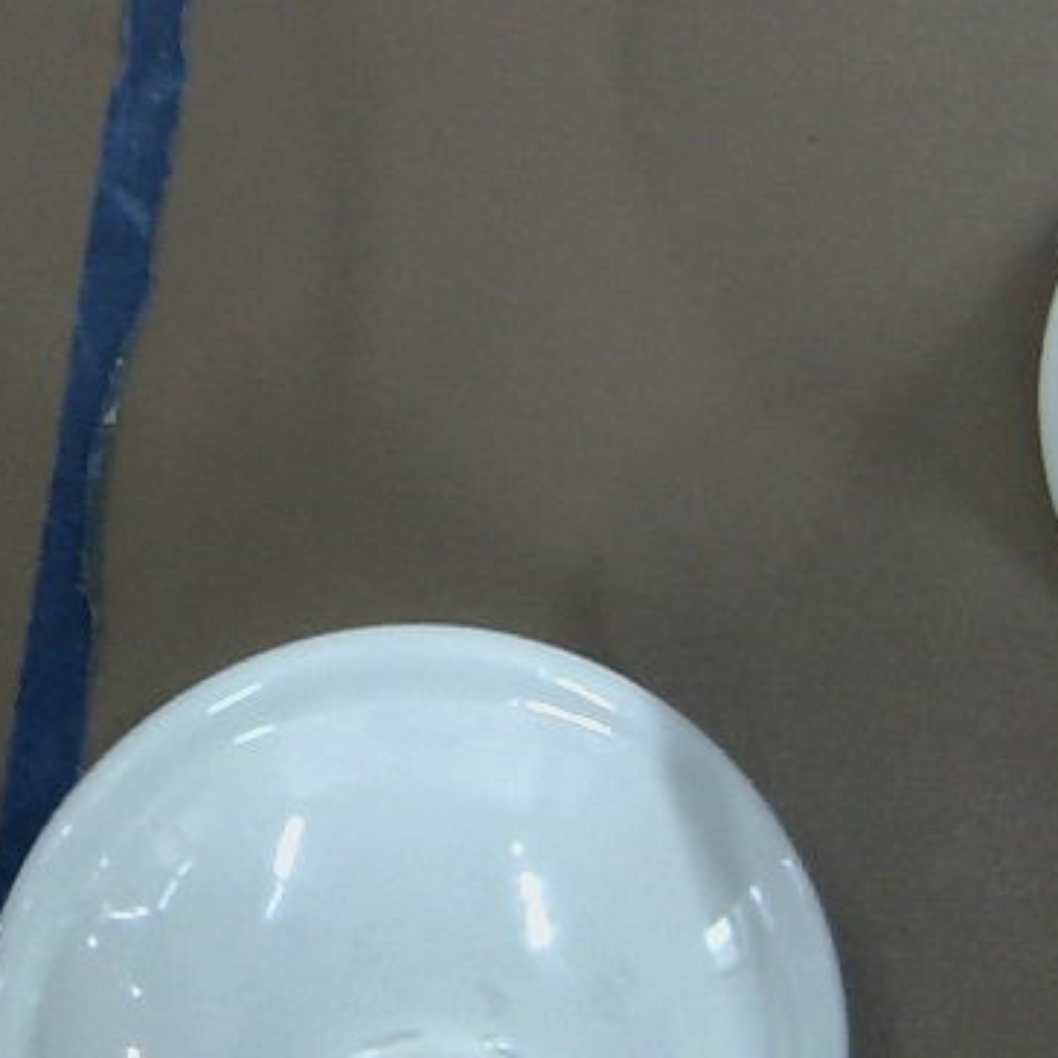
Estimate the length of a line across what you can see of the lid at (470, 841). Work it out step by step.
Physical size ≈ 9.2 cm
Opposite edges: (39, 841), (789, 841)
Size in the image = 789 - 39 = 750 px
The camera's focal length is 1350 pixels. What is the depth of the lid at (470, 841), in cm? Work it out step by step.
Depth = focal length × physical size / size in the image = 1350 × 9.2 / 750 = 16.6 cm
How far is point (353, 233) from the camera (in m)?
0.177
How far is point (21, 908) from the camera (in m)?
0.163
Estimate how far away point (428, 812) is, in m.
0.163
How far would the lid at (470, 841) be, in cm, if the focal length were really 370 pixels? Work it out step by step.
Depth = focal length × physical size / size in the image = 370 × 9.2 / 750 = 4.5 cm
